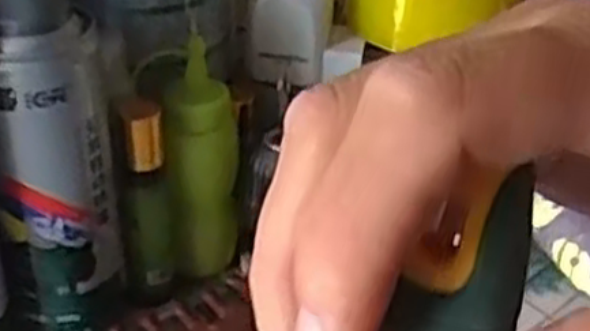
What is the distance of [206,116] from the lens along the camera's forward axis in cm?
45.2

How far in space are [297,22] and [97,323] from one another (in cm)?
16.6

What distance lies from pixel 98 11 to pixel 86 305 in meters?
0.13

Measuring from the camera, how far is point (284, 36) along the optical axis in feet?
1.59

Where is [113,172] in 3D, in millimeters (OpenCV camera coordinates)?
(-76, 3, 436)

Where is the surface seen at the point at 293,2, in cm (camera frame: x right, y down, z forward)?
(-0.1, -7.8, 47.5)

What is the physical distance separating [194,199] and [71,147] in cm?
7.9

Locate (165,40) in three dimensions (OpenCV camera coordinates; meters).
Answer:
(-0.057, -0.056, 0.453)

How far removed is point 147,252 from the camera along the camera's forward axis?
47.1cm

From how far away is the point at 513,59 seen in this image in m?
0.15

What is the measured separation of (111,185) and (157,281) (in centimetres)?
6.6

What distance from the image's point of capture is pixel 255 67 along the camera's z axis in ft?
1.64

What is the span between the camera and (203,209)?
18.70 inches

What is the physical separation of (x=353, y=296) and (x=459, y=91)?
32mm

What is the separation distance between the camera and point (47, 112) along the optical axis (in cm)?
39.2

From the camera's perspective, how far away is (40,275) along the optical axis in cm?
43.8

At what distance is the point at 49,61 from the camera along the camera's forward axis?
1.256ft
